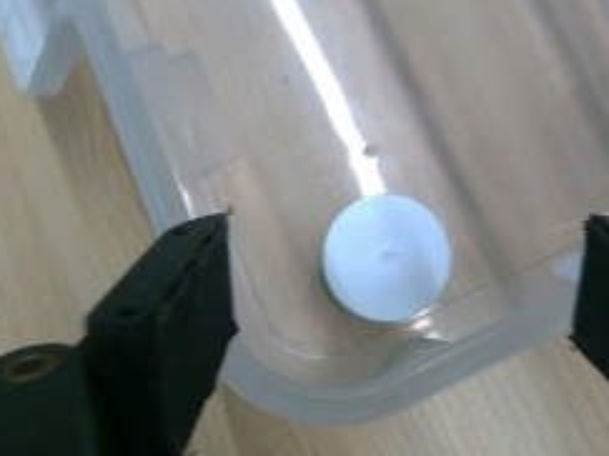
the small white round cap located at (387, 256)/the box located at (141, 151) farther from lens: the small white round cap
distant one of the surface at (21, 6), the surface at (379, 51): the surface at (379, 51)
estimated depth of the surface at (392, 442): 0.212 metres
